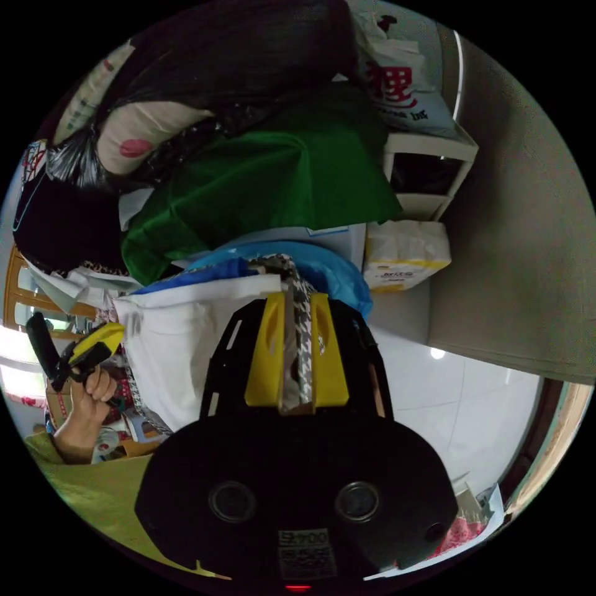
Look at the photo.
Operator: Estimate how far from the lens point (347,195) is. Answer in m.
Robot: It's roughly 0.193m from the lens.
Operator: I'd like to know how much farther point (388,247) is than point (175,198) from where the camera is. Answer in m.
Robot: Looks like 0.359m.
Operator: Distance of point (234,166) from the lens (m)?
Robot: Its depth is about 0.187m.
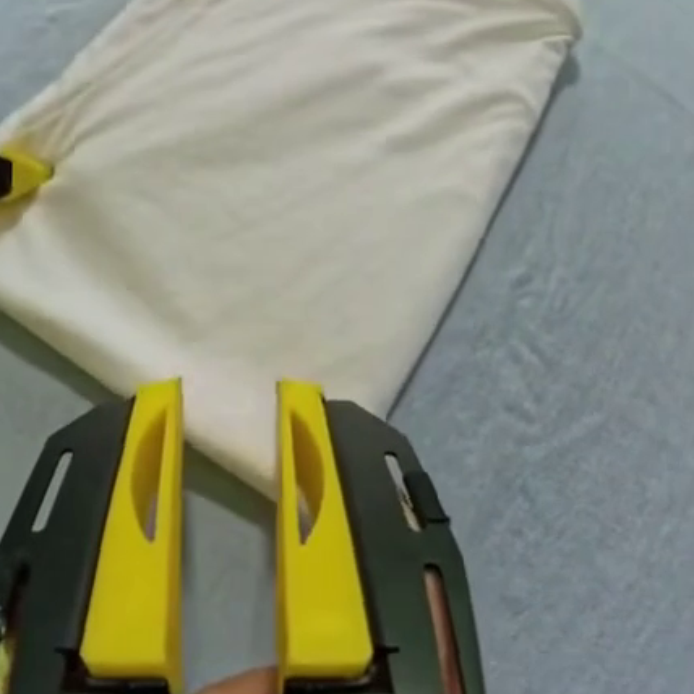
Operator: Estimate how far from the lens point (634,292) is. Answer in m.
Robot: It's roughly 0.361m from the lens.
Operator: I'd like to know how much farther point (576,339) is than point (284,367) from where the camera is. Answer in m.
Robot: Looks like 0.050m.
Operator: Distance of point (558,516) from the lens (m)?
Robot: Its depth is about 0.305m.
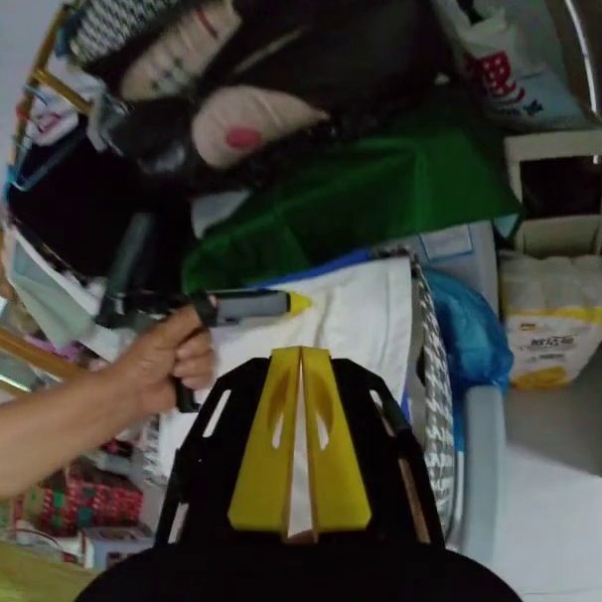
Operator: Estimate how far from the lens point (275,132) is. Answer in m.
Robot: It's roughly 0.403m from the lens.
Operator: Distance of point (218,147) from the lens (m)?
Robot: Its depth is about 0.422m.
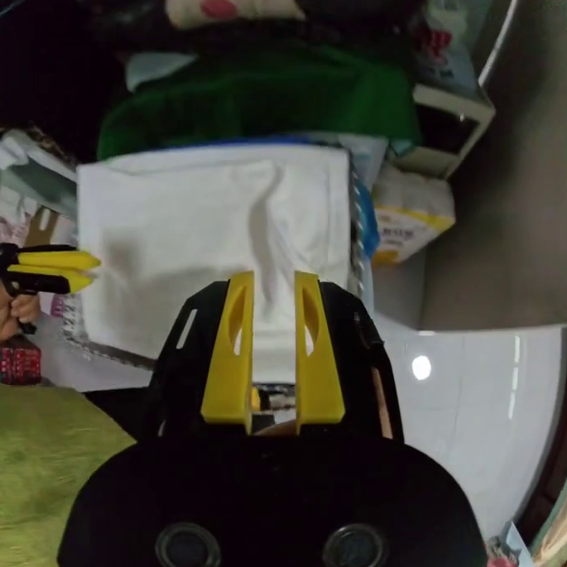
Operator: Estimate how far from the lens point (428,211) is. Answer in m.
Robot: It's roughly 0.715m from the lens.
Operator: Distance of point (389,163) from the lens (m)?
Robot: Its depth is about 0.749m.
